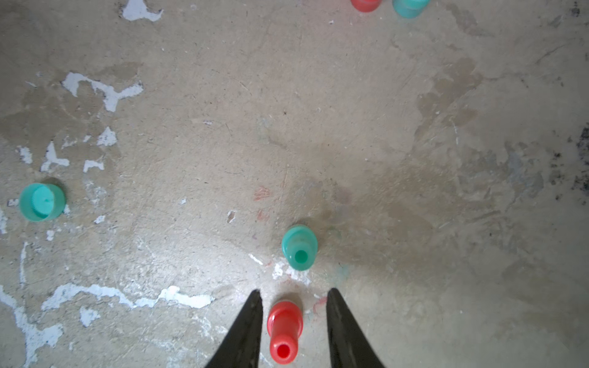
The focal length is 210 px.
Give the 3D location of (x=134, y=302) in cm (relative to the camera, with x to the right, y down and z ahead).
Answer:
(-12.1, 8.5, 15.8)

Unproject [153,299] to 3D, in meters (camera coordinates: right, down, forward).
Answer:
(-0.107, 0.083, 0.158)

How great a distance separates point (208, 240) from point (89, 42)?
17.2 cm

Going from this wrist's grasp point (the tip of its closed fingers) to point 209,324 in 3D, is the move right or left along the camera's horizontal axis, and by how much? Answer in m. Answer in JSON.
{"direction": "left", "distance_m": 0.064}

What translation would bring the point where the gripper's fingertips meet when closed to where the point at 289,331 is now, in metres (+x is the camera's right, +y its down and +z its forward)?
(-0.003, 0.037, 0.035)

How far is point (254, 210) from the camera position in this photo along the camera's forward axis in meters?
0.160

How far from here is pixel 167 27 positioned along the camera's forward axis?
6.41 inches

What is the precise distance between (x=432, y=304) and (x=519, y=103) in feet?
0.540

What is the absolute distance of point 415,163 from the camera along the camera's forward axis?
0.534 feet

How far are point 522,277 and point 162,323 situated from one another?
0.923 feet

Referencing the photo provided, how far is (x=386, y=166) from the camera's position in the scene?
162 mm

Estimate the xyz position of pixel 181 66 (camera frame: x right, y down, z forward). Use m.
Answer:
(-0.088, -0.086, 0.162)

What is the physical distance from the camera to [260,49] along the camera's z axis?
163 millimetres

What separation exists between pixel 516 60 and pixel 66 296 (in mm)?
392

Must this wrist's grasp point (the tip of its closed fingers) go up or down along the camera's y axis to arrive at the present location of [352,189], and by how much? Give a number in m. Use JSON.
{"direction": "up", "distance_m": 0.046}

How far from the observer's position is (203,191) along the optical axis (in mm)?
160

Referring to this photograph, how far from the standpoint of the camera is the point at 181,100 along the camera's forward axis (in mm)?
162

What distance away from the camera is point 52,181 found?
0.159 metres

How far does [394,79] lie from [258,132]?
114 millimetres

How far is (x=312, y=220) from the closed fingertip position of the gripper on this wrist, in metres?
0.071

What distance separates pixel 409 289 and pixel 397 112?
0.129 m

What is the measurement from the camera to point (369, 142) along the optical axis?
163 millimetres
